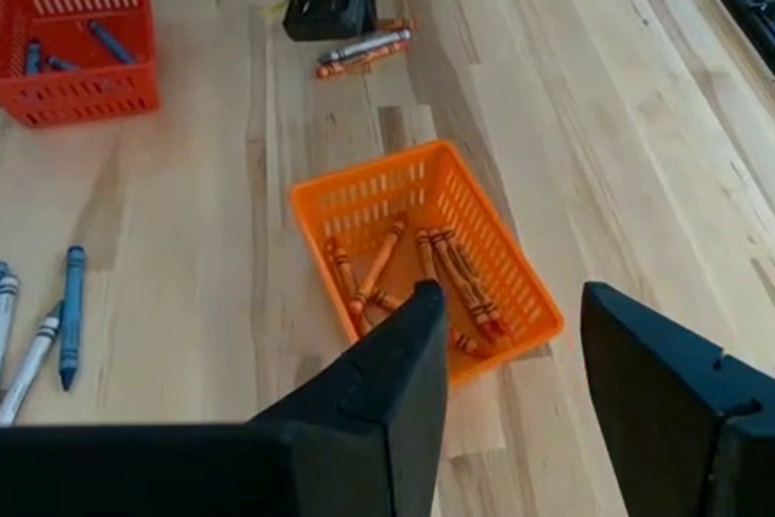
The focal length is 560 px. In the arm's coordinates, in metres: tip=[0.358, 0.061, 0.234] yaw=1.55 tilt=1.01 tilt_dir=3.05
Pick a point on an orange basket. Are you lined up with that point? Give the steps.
Orange basket: at (415, 183)
Going straight down, the gripper lands at: (438, 512)
Gap right in the image ≈ -0.027 m
Gap up in the image ≈ 0.198 m
Image right, in the arm's axes = (cos(yaw), sin(yaw)) = (cos(1.55), sin(1.55)) = (0.021, 1.000)
Image up, in the arm's axes = (-sin(yaw), cos(yaw)) = (-1.000, 0.021)
Move = gap right * image right + gap up * image up = -0.027 * (0.021, 1.000) + 0.198 * (-1.000, 0.021) = (-0.199, -0.023) m
Goal = tip + move = (0.358, 0.061) + (-0.199, -0.023) = (0.159, 0.038) m
Length of the move = sqrt((-0.199)^2 + (-0.023)^2) = 0.200 m
Lined up (within 0.02 m)? 0.200 >= 0.02, so no
